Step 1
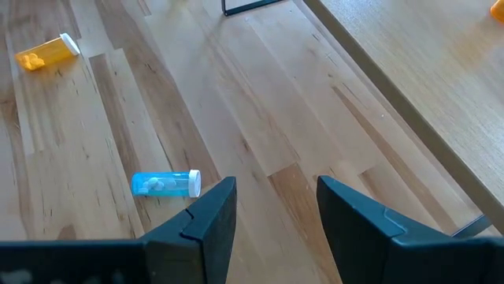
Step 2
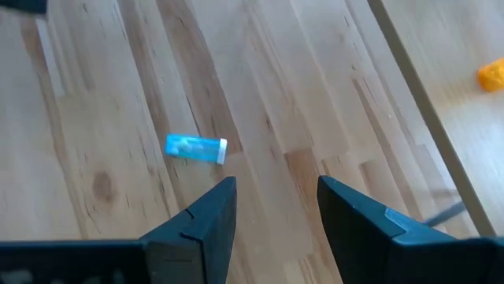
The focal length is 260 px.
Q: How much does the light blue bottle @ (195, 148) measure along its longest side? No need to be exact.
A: Best guess, 6 cm.
